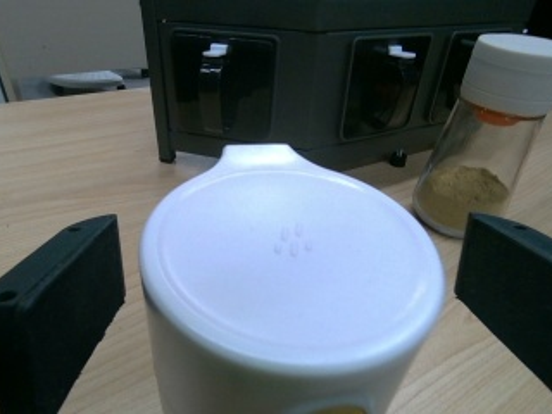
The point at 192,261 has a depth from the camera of 84 millimeters.
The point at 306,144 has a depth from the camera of 345 millimeters.
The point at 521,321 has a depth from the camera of 85 millimeters.
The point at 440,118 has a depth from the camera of 414 millimeters.
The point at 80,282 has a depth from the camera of 74 millimeters.
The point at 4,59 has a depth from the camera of 1268 millimeters.
